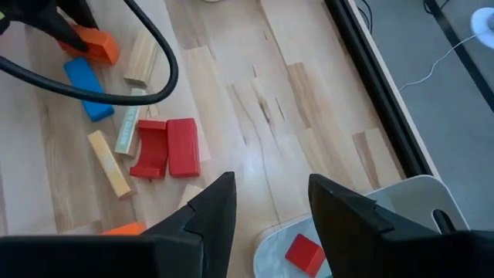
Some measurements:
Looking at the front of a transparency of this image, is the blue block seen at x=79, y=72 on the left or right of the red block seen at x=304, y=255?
left

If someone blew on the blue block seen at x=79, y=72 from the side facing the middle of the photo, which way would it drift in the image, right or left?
left

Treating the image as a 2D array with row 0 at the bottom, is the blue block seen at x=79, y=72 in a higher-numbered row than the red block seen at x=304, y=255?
yes

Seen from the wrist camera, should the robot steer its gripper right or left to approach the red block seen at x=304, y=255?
right

